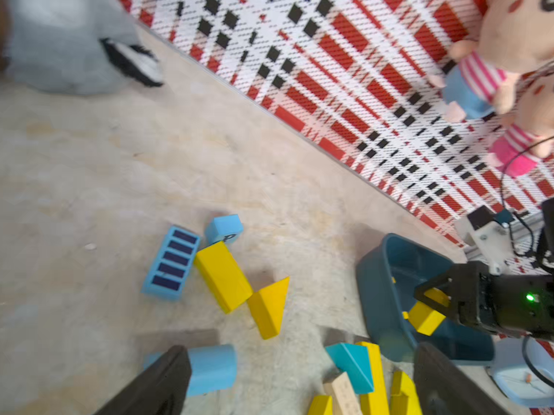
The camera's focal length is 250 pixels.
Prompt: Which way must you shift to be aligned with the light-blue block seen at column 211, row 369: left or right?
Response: left

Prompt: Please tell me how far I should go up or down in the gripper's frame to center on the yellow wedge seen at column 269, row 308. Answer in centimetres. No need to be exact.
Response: down by 9 cm

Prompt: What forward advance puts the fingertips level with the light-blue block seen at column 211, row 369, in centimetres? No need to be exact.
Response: 5 cm

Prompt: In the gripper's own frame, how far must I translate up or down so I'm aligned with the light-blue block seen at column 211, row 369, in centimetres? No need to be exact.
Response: down by 9 cm

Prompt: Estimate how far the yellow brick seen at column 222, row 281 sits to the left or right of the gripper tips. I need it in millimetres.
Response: left by 73 mm

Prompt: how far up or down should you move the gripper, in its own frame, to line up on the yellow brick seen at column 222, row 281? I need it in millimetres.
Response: down by 66 mm

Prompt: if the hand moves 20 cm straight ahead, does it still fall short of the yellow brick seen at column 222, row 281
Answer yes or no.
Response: no

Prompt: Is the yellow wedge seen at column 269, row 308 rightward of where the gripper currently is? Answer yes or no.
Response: no

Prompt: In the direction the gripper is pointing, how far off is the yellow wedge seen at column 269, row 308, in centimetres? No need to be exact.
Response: 11 cm

